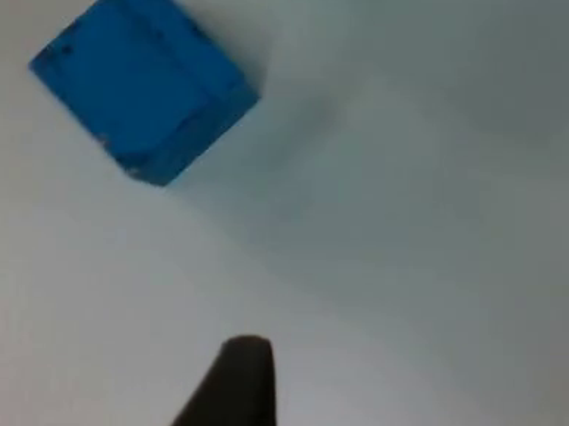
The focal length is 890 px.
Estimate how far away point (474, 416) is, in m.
0.31
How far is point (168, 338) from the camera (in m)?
0.32
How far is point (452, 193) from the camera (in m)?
0.33
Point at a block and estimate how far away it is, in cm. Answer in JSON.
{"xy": [136, 72], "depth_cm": 28.3}
